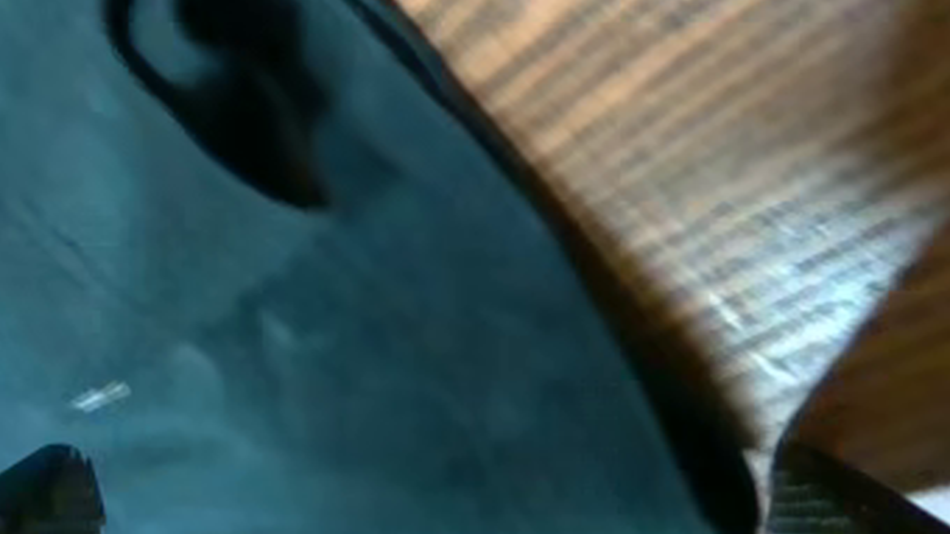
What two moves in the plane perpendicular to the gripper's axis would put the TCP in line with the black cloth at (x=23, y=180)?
Left 53 millimetres, up 21 millimetres.
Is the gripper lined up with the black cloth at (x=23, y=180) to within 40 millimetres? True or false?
False.
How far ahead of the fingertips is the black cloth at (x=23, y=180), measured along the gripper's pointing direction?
33 millimetres.
